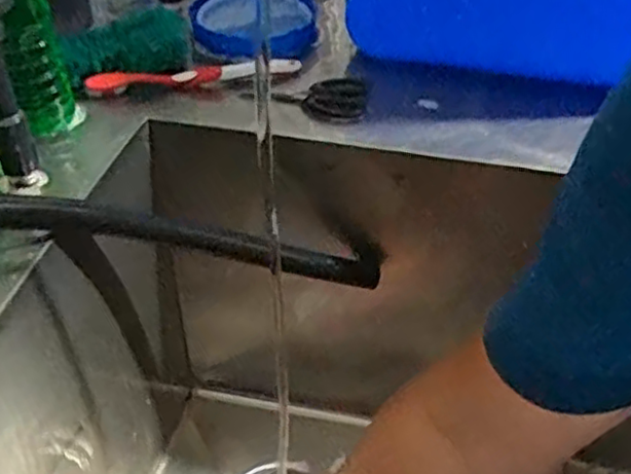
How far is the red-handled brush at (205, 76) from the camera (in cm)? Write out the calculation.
Edge pixels: (83, 86), (301, 69)
Actual size across the view ≈ 18.9 cm
Size in the image = √((301 - 83)² + (86 - 69)²) = 219 px
Focal length ≈ 720 px
Depth = focal length × actual size / size in the image = 720 × 18.9 / 219 = 62.1 cm
